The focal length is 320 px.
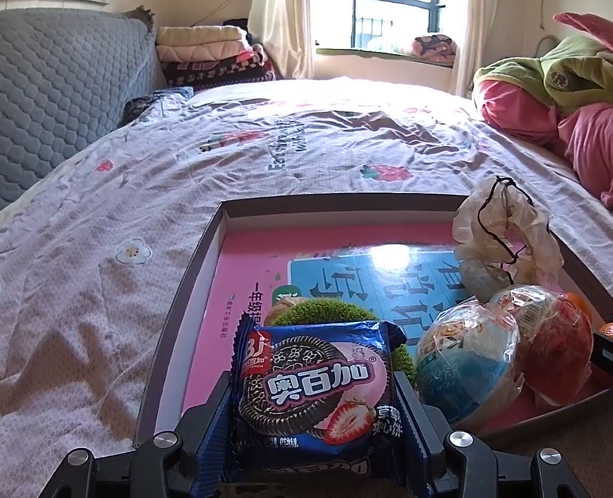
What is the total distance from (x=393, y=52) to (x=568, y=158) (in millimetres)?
2717

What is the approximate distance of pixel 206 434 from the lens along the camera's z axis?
7.2 centimetres

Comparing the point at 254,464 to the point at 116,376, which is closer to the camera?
the point at 254,464

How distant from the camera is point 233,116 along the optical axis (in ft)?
2.196

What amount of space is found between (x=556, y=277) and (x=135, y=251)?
0.341 metres

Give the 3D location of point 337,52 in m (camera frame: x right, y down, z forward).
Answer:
(0.247, -1.728, 2.354)

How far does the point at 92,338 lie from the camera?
0.179 m

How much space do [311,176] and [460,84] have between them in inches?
109.92

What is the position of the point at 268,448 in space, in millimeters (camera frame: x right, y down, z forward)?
(-12, 59, 81)

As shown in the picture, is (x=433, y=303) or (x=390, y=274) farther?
(x=390, y=274)

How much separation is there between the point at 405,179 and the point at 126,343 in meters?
0.360

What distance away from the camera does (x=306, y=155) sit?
1.464 ft

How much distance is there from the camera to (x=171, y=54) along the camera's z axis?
55.58 inches

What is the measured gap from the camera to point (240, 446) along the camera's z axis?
0.083 meters

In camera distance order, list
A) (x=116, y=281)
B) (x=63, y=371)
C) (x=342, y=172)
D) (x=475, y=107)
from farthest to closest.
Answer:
(x=475, y=107)
(x=342, y=172)
(x=116, y=281)
(x=63, y=371)

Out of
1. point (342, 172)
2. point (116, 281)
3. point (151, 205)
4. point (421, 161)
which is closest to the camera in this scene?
point (116, 281)

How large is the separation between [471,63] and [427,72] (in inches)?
17.13

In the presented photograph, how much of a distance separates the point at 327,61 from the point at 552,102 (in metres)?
2.164

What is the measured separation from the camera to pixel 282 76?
2.195 m

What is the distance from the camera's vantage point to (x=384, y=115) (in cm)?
61.2

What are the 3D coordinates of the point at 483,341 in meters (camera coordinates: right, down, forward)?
(0.070, 0.034, 0.106)

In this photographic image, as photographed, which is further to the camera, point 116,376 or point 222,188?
point 222,188

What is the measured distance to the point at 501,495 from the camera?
5.0cm
